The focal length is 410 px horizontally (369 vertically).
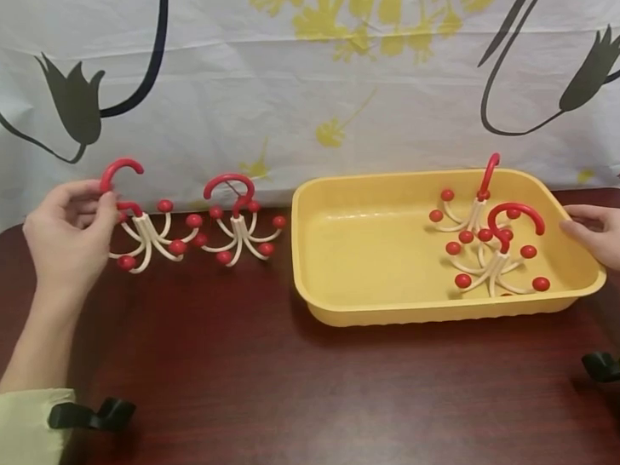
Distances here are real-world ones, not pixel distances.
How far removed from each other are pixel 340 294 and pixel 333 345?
72 millimetres

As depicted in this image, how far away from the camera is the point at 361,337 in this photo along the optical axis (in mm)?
471

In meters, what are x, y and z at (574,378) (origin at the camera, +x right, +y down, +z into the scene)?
(0.286, 0.176, 0.419)

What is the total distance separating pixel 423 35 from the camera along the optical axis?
439 millimetres

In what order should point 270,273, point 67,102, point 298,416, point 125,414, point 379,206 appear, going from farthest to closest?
1. point 379,206
2. point 270,273
3. point 67,102
4. point 298,416
5. point 125,414

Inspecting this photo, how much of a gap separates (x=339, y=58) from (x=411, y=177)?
0.710 ft

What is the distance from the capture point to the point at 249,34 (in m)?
0.426

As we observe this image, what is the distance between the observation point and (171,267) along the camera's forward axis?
0.556 metres

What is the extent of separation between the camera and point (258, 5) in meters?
0.409

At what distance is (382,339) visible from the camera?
468 millimetres

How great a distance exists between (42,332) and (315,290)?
0.281m

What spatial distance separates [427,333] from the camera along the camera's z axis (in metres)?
0.470

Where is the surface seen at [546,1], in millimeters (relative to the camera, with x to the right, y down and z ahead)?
(247, -267, 411)

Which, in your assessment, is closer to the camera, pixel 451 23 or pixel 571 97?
pixel 451 23

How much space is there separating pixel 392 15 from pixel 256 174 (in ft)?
0.893

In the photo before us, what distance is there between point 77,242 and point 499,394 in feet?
1.456

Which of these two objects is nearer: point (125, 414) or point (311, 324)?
point (125, 414)

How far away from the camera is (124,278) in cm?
54.6

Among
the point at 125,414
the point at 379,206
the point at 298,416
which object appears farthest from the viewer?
the point at 379,206

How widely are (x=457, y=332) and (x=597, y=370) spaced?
141mm

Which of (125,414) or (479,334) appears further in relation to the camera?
(479,334)

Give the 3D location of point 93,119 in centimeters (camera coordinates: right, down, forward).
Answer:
(-23.8, -13.8, 46.9)

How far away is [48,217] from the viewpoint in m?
0.380
